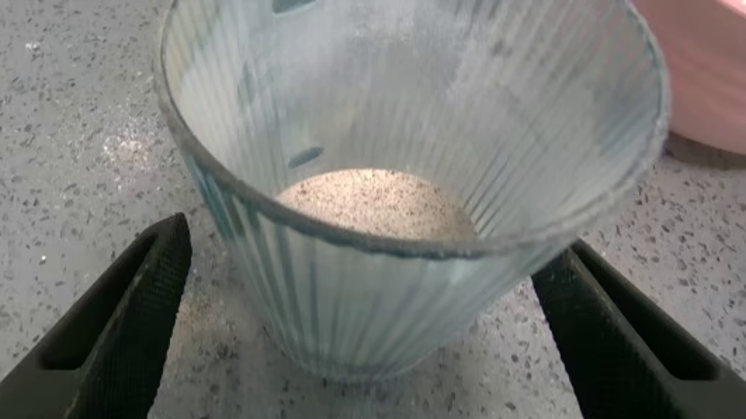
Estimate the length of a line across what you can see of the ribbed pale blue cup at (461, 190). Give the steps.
Physical size ≈ 6.2 cm
Edge pixels: (201, 190), (628, 190)
Size in the image = 628 - 201 = 427 px
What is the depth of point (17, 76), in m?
0.22
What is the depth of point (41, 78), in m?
0.22
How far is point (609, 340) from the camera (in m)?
0.09
